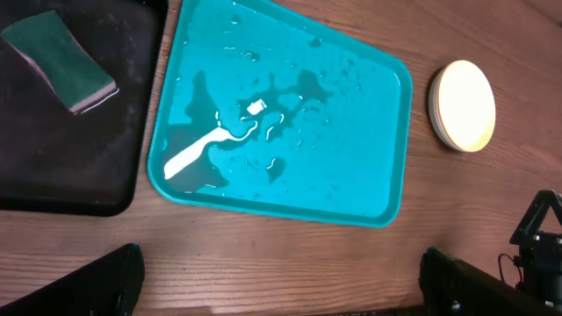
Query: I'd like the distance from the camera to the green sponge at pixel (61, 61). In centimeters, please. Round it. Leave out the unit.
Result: 29
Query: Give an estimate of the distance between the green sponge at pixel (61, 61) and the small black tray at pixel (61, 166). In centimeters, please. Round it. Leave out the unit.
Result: 11
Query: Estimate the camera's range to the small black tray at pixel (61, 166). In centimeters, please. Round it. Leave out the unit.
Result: 31
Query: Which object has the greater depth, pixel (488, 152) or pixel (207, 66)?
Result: pixel (488, 152)
